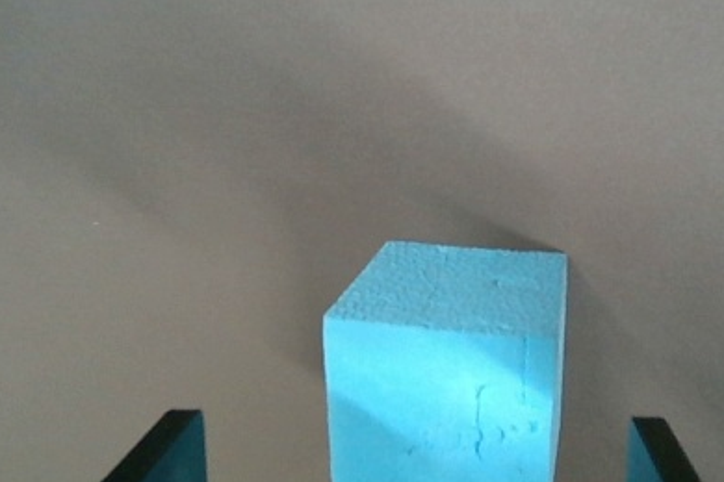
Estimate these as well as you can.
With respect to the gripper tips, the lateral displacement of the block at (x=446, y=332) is 0.6 cm right.
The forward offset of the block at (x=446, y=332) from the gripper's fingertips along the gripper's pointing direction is 1.4 cm.
